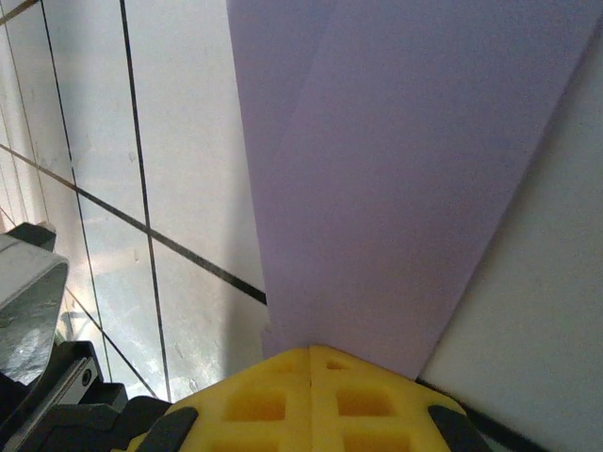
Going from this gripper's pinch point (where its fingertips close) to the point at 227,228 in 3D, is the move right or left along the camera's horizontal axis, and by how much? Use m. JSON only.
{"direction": "left", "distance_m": 0.024}

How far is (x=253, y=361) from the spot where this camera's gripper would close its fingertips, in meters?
0.031

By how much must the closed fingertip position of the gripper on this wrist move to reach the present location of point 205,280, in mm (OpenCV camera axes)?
(-35, -17, 36)

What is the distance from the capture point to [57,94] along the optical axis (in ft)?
0.673

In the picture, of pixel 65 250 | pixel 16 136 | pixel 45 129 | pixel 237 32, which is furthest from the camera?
pixel 16 136

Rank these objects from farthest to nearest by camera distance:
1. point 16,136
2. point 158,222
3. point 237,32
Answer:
point 16,136, point 158,222, point 237,32

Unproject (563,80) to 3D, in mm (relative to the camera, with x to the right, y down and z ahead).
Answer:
(34, -19, 47)

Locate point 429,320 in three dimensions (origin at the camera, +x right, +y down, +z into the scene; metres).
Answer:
(0.024, 0.017, 0.069)

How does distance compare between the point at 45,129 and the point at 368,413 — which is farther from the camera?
the point at 45,129

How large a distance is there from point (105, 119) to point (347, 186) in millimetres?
134

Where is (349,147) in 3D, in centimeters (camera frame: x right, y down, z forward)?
(0.9, -1.6, 7.3)

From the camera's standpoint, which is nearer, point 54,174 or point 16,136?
point 54,174

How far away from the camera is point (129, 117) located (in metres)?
0.143

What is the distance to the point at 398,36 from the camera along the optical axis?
0.061m

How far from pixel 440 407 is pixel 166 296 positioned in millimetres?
125

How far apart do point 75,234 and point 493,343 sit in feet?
0.848

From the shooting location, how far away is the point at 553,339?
0.055 m

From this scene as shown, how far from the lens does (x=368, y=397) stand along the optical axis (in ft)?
0.233

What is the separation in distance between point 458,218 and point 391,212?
13mm

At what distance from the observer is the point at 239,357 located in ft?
0.407

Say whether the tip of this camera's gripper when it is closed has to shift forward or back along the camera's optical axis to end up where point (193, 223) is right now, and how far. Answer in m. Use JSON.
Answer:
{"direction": "forward", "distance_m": 0.033}

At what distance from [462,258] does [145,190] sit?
0.412 ft

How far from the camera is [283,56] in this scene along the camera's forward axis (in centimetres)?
8.0

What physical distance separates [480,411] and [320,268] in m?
0.041

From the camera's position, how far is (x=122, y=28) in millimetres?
131

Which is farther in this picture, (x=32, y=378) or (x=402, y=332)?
(x=32, y=378)

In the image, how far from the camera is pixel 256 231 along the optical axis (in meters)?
0.101
